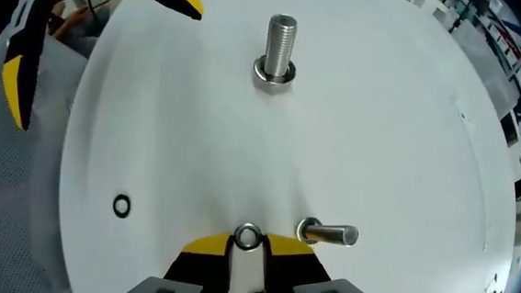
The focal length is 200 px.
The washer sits 4.8 inches from the camera.
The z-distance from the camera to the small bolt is 3.2 inches.
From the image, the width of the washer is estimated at 0.8 inches.
